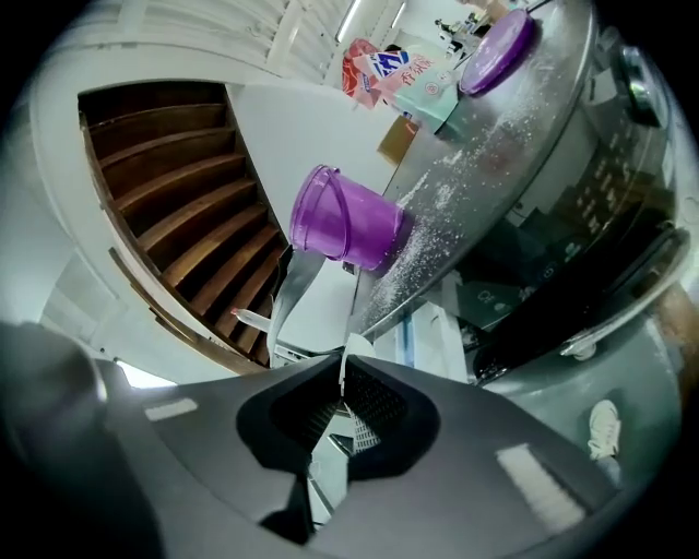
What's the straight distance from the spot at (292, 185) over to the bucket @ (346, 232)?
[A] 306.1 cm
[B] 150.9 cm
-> [B]
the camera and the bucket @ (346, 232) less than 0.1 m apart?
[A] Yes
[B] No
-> [B]
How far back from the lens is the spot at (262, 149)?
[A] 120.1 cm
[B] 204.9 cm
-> [A]
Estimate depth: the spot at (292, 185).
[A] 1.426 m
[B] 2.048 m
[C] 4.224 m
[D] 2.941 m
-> [A]
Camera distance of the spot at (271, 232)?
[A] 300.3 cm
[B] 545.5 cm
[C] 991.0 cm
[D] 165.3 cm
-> [D]
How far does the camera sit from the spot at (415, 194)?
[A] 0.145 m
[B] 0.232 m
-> [B]
